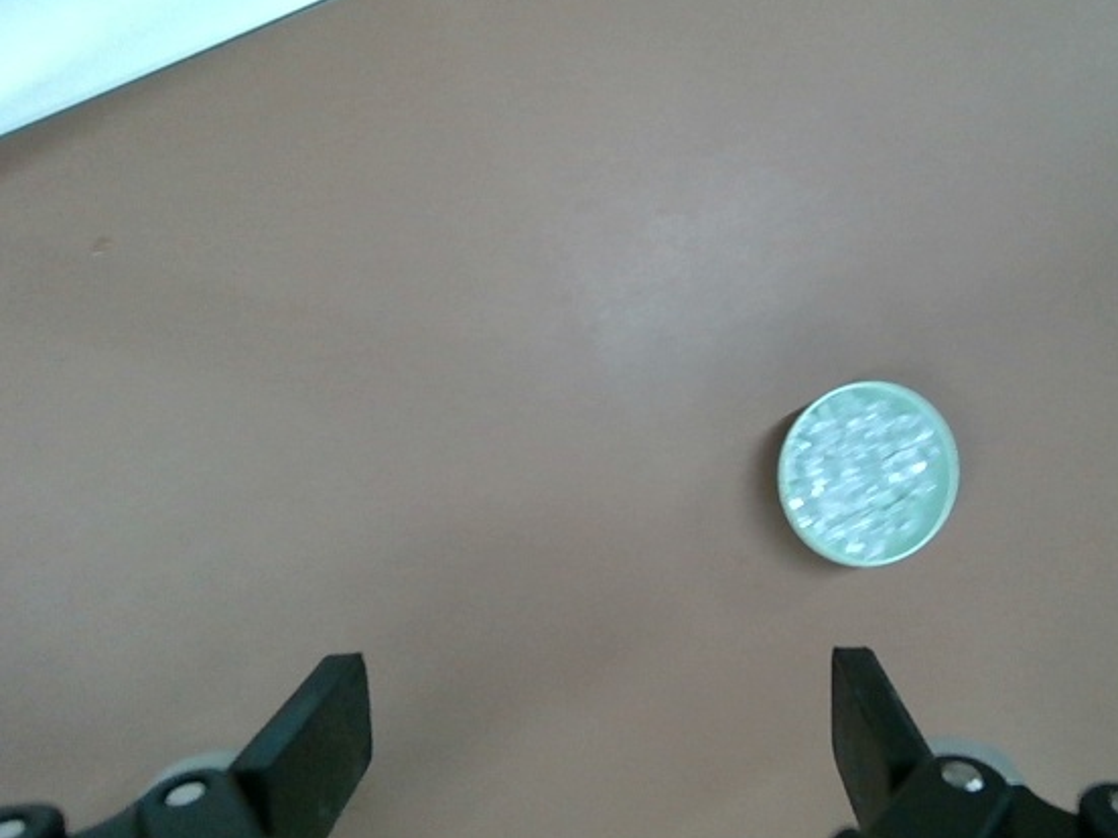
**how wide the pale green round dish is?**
13.6 centimetres

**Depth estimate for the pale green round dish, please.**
58.8 centimetres

